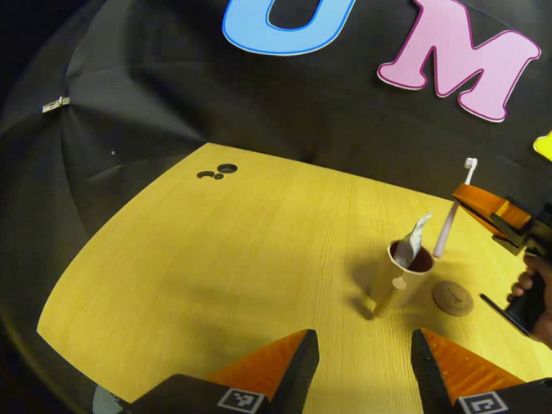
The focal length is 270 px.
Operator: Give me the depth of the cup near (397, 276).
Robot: 31.3 cm
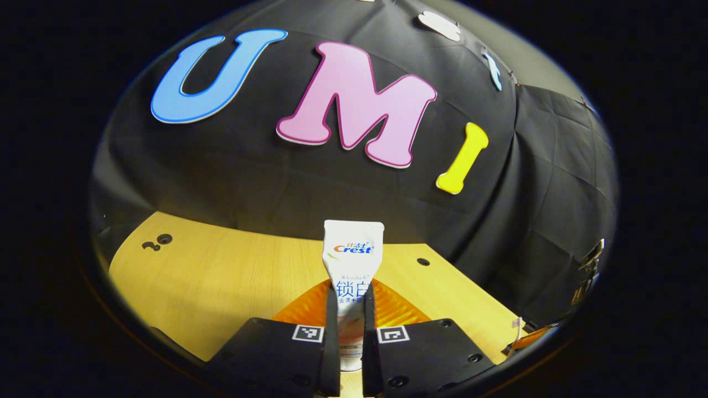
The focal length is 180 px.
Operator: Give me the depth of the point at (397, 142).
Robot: 43.1 cm
